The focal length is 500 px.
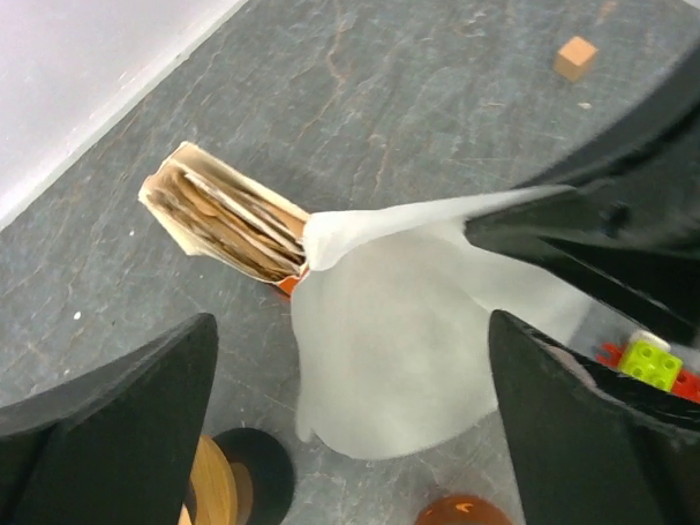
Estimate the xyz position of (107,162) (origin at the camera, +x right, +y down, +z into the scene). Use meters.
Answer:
(-0.266, -0.111, 0.550)

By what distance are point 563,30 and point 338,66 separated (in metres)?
0.229

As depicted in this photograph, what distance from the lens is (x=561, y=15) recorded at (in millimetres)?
495

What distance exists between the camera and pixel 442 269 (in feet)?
0.545

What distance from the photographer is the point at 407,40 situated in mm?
521

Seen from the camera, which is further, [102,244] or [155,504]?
[102,244]

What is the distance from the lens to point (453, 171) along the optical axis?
0.470 meters

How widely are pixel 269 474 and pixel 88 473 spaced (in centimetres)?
34.1

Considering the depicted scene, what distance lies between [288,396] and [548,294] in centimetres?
30.8

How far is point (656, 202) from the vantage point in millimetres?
96

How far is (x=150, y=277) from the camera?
499mm

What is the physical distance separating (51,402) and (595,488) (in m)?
0.092

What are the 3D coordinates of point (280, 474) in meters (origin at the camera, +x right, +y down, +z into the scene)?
(-0.056, 0.172, 0.406)

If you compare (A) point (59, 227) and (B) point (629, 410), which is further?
(A) point (59, 227)

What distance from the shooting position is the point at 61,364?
1.612ft

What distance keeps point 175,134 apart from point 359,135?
0.204 metres

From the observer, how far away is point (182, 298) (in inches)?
19.13

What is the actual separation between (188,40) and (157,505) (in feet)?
1.906

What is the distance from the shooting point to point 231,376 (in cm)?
45.4

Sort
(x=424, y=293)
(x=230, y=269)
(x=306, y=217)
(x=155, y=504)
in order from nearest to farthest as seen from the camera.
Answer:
1. (x=155, y=504)
2. (x=424, y=293)
3. (x=306, y=217)
4. (x=230, y=269)

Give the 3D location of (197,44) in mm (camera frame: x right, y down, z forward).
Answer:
(-175, -251, 574)

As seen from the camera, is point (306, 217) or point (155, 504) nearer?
point (155, 504)

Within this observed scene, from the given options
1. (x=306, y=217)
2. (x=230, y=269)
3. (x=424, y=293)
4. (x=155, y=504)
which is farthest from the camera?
(x=230, y=269)
